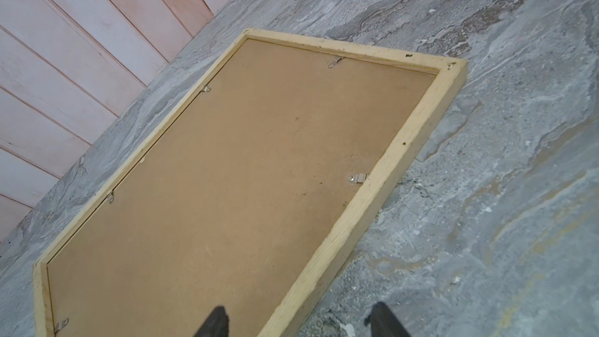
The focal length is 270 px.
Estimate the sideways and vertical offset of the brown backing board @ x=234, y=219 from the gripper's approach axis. 2.3 inches to the left; 2.8 inches down
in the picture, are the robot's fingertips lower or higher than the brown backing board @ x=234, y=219 lower
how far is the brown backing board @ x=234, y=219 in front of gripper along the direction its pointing 5.8 inches
